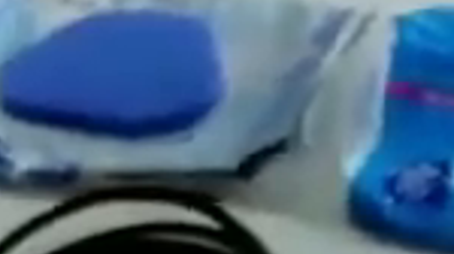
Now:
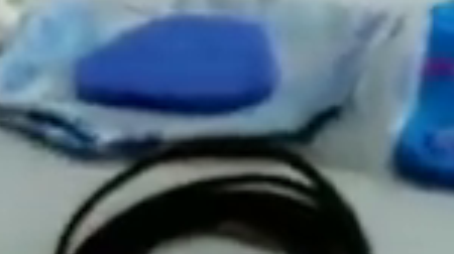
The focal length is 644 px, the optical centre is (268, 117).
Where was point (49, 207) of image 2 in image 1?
out of view
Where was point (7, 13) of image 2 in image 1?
out of view
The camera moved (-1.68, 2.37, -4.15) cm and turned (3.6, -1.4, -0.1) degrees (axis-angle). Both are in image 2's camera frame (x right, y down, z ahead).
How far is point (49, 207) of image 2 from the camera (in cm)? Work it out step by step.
Match in image 1: out of view, so can't triangulate
Depth by eye: about 25.9 cm
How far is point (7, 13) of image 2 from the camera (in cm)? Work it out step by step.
Match in image 1: out of view, so can't triangulate
Depth by eye: about 35.2 cm
